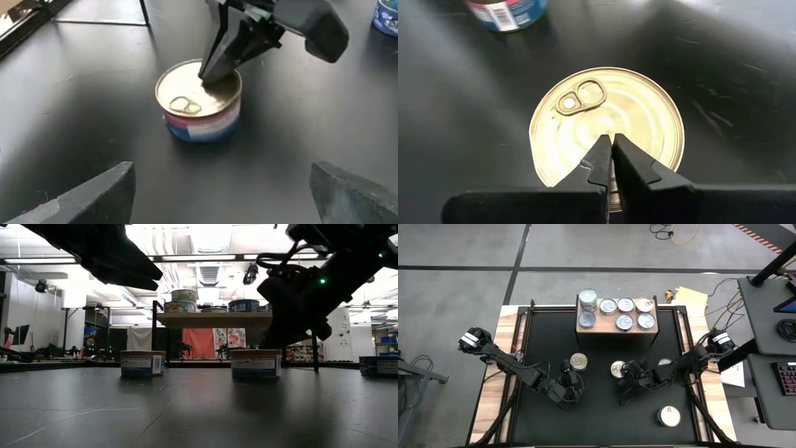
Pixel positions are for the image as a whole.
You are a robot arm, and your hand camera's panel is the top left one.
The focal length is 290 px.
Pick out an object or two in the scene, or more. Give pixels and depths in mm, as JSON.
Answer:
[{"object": "gold-topped tin", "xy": [199, 101], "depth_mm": 282}]

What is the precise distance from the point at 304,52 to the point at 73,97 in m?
0.30

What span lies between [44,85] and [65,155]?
0.15 meters

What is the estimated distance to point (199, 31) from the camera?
44.9 cm

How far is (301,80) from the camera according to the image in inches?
13.53

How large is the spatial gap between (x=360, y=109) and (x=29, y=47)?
19.56 inches

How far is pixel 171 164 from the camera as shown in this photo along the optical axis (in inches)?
11.13

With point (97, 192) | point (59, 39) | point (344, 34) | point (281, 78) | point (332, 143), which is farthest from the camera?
point (59, 39)

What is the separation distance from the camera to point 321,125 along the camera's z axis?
293mm

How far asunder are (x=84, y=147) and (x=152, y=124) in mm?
76

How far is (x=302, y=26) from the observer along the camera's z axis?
20.5 cm

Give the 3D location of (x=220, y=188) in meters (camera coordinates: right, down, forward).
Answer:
(0.019, 0.067, 0.258)

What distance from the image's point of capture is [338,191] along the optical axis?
87mm

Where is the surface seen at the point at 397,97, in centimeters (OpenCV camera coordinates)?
(20.8, -1.5, 30.6)

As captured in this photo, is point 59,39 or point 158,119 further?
point 59,39

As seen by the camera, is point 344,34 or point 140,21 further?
point 140,21

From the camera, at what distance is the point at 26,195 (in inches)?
10.97

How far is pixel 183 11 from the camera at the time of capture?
0.50m
